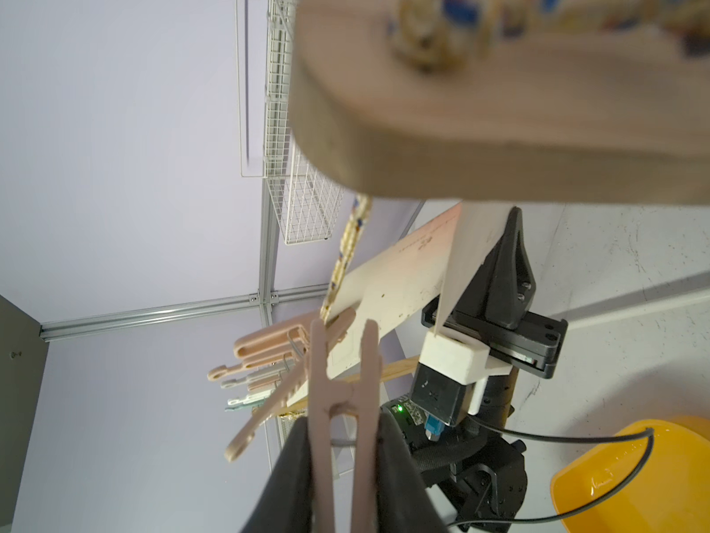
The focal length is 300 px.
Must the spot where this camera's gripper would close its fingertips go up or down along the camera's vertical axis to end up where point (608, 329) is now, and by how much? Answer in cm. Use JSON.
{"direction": "down", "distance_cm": 3.1}

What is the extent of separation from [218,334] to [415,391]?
79.3 centimetres

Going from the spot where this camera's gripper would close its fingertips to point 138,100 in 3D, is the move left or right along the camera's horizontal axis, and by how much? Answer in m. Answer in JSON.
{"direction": "left", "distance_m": 0.290}

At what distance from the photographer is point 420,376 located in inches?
7.98

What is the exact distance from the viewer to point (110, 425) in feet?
2.25

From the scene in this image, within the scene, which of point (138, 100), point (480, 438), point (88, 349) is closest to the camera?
point (480, 438)

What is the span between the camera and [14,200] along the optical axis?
0.44 m

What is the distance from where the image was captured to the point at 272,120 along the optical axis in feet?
1.51

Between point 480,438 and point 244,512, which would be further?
point 244,512

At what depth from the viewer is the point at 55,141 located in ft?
1.28

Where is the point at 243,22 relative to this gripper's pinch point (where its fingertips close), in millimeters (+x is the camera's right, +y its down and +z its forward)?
(-134, -331, 260)

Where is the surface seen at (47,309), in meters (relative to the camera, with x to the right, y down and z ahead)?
(-0.737, 0.095, 0.674)

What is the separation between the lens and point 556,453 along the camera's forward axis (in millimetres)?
517

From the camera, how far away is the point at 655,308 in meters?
0.38

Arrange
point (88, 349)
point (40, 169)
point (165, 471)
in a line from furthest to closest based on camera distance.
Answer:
point (88, 349) → point (165, 471) → point (40, 169)

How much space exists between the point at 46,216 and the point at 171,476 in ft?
1.88

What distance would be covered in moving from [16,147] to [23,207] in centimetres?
12.2

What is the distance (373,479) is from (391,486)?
0.01 metres

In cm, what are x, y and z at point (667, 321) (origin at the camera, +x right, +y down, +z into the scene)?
(36.5, 5.9, 37.0)

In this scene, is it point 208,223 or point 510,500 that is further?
point 208,223

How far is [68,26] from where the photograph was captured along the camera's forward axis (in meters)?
0.30

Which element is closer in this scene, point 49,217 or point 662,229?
point 662,229

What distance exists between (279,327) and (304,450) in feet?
0.23

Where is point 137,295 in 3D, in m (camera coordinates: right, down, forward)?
(-0.566, 0.069, 0.744)

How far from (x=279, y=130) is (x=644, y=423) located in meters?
0.59

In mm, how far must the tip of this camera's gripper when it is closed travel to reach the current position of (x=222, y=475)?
793

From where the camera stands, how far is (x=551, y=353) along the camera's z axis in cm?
22.1
